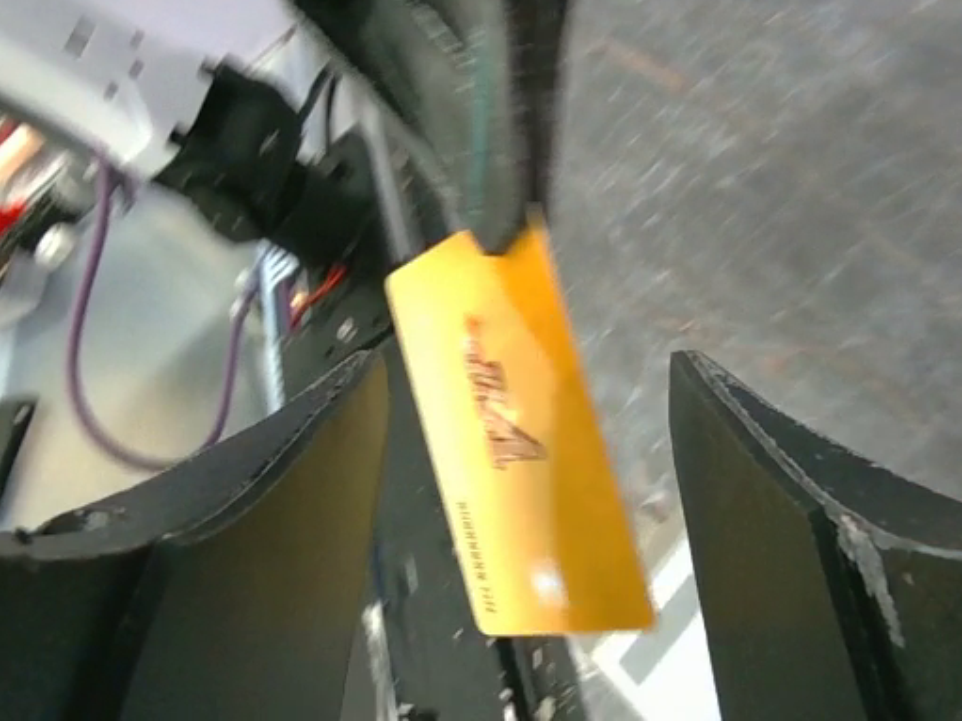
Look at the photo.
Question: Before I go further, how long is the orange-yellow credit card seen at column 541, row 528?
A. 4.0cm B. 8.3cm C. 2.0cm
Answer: B

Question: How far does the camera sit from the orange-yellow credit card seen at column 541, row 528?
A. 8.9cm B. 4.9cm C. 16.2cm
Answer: C

